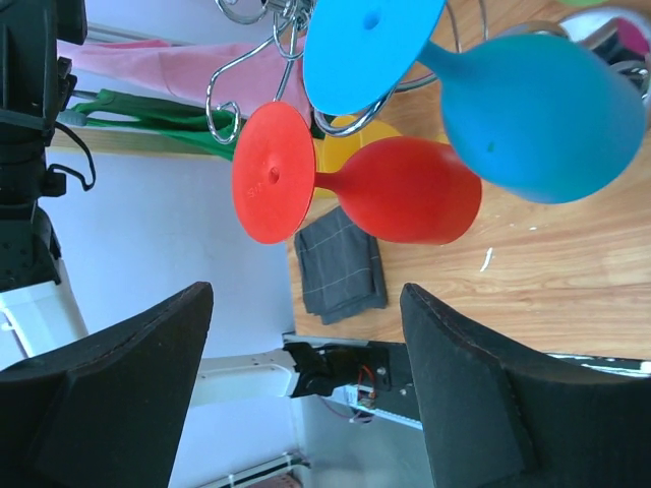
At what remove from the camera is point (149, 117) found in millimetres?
520

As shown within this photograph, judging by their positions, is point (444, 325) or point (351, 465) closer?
point (444, 325)

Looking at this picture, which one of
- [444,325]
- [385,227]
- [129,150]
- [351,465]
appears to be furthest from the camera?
[351,465]

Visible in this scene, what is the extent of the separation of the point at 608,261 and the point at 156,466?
0.425 metres

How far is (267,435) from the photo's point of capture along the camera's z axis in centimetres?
93.3

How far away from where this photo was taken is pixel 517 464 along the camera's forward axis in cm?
6.6

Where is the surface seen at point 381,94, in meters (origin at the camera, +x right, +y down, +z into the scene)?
(0.019, -0.047, 0.126)

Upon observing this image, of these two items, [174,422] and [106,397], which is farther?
[174,422]

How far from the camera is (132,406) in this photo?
0.086 metres

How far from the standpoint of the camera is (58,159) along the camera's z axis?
0.803m

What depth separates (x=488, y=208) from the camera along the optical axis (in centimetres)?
48.8

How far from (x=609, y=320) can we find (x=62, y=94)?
513 millimetres

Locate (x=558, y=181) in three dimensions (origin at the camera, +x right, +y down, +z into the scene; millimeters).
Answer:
(121, -31, 201)

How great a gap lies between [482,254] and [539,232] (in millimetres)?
79

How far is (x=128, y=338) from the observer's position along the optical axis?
9.1cm

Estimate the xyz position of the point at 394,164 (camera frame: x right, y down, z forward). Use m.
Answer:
(0.046, -0.050, 0.255)

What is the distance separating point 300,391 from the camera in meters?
0.643

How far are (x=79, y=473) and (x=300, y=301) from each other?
2.784ft

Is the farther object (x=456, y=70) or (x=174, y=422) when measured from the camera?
(x=456, y=70)

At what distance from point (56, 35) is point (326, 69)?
7.45 inches

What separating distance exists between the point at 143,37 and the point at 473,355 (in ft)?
3.537

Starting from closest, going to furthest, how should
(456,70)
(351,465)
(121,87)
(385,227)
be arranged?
(456,70) < (385,227) < (121,87) < (351,465)

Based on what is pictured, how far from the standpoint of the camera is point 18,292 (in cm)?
36.3
